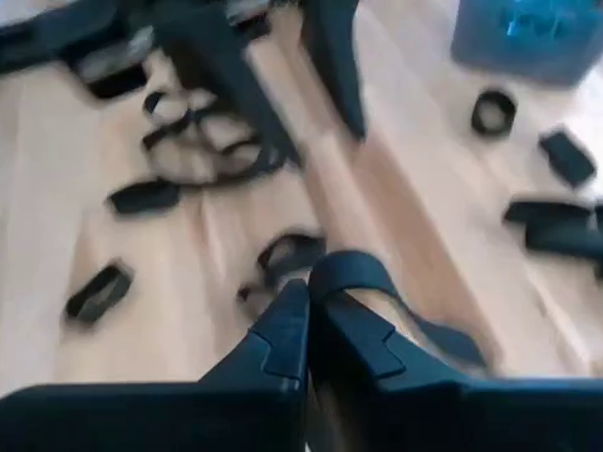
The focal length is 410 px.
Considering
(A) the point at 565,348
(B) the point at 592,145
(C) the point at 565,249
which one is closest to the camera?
(A) the point at 565,348

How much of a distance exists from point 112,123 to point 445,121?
327 mm

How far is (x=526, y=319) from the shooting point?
11.42 inches

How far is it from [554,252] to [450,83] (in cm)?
19.5

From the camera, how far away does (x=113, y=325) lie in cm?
29.6

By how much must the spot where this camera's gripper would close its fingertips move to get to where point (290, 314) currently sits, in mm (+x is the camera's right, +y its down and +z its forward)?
(-6, -1, -29)

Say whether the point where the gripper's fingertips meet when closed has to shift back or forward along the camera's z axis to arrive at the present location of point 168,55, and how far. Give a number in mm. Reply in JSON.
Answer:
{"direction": "forward", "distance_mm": 57}

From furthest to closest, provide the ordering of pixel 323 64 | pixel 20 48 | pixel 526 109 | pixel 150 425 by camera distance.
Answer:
pixel 20 48 > pixel 526 109 > pixel 323 64 > pixel 150 425

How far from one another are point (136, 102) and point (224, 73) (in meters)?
0.30

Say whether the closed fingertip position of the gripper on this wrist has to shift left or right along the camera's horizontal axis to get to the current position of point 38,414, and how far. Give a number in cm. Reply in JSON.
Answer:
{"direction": "left", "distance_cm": 2.6}

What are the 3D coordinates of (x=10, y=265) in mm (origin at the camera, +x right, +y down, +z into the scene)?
(-244, 33, 325)

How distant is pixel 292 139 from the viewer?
0.17 meters

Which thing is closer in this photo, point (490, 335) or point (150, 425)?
point (150, 425)

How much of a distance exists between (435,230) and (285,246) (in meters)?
0.12

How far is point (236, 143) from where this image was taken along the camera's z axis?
1.237 feet

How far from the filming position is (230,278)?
313 millimetres

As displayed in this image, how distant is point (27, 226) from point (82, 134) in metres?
0.11

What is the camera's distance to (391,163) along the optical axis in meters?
0.36

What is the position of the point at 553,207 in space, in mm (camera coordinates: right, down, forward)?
(188, -14, 316)

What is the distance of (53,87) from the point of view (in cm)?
44.1

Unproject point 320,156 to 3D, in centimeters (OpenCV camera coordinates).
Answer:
(1.7, -6.3, 37.1)

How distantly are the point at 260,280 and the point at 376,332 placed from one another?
0.24m

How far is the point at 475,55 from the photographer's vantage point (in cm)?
40.6

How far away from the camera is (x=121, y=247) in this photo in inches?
12.98

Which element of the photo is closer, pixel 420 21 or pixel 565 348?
pixel 565 348

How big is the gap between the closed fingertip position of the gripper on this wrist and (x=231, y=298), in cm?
20.6

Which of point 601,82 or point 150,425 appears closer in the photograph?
point 150,425
